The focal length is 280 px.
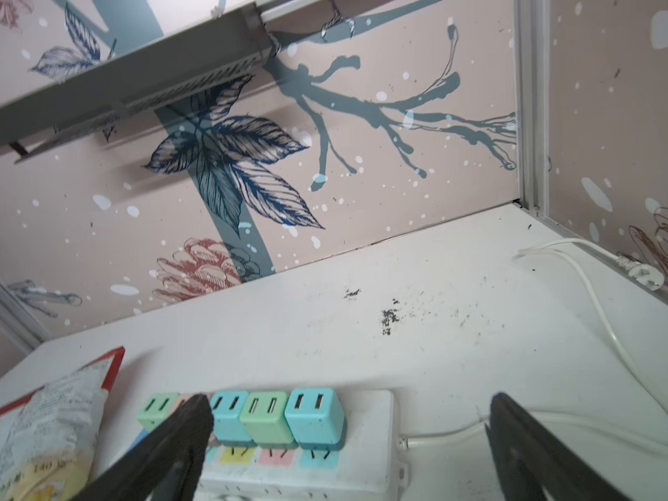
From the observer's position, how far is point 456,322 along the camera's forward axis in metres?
0.344

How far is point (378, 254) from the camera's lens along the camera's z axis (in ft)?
1.777

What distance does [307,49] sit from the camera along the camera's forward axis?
487mm

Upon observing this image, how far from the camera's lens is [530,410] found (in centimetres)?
23.8

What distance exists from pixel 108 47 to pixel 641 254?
87.7cm

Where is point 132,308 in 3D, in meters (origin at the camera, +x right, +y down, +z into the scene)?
(-0.496, 0.133, 0.727)

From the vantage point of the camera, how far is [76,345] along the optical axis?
0.652 m

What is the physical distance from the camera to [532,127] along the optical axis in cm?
48.5

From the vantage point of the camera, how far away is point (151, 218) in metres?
0.633

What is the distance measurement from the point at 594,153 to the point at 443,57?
277mm

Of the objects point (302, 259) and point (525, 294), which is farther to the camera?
point (302, 259)

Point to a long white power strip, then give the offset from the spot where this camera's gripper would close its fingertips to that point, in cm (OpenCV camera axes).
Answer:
(366, 437), offset (2.4, 9.9, 14.4)

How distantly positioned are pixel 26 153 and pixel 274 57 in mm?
405

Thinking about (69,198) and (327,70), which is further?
(69,198)

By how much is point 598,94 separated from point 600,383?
34.2 cm

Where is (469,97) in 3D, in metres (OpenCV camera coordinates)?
(0.250, -0.264, 0.498)

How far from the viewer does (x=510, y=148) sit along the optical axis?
20.86 inches

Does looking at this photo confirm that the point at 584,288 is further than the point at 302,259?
No
